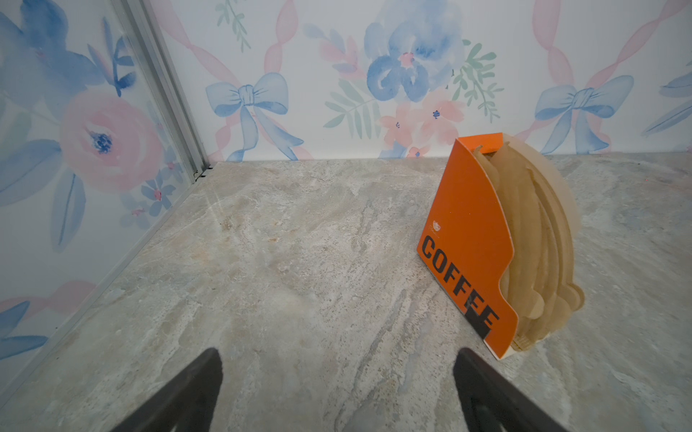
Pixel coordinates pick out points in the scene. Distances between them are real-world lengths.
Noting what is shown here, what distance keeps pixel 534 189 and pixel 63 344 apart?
0.396 meters

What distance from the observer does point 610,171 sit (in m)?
0.381

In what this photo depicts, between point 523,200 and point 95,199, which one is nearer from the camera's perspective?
point 523,200

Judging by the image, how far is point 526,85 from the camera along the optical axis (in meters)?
0.407

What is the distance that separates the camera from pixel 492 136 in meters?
0.202

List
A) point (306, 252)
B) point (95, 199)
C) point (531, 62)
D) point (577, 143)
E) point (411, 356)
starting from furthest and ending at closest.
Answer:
point (577, 143), point (531, 62), point (95, 199), point (306, 252), point (411, 356)

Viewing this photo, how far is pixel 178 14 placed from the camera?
1.193 feet

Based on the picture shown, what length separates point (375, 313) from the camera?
0.215 metres

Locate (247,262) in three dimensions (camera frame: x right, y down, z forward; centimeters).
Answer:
(-10.2, 4.2, 26.7)

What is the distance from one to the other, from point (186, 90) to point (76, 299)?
332 millimetres

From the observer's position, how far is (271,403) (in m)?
0.167

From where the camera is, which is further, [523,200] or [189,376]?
[523,200]

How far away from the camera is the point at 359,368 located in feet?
0.598

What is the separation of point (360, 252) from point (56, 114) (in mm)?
366

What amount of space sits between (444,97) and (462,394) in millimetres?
443

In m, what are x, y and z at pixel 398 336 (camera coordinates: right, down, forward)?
(0.048, 0.088, 0.199)

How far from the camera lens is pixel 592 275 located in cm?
23.7

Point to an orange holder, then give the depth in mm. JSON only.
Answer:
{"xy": [468, 231], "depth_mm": 184}
